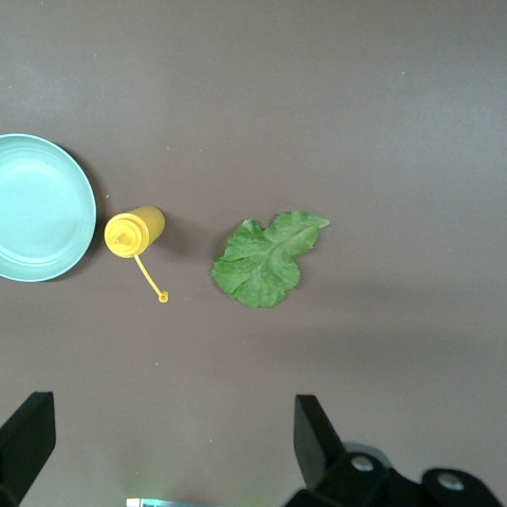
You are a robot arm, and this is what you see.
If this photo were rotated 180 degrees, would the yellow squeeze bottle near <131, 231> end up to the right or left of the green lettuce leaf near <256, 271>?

Right.

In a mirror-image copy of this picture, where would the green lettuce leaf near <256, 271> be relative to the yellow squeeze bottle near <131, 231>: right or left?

Left.

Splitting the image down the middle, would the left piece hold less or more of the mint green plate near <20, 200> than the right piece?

More.

